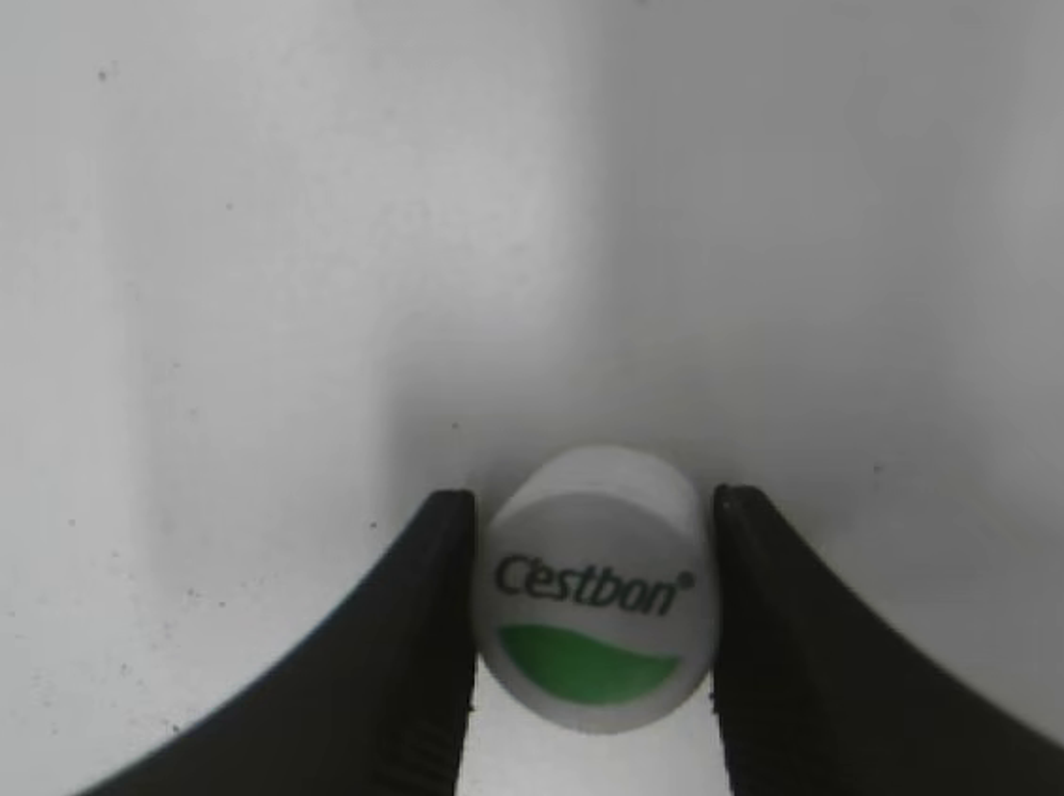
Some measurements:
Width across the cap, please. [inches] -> About 1.1 inches, judging by the image.
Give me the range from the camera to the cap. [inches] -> It's roughly 4.2 inches from the lens.
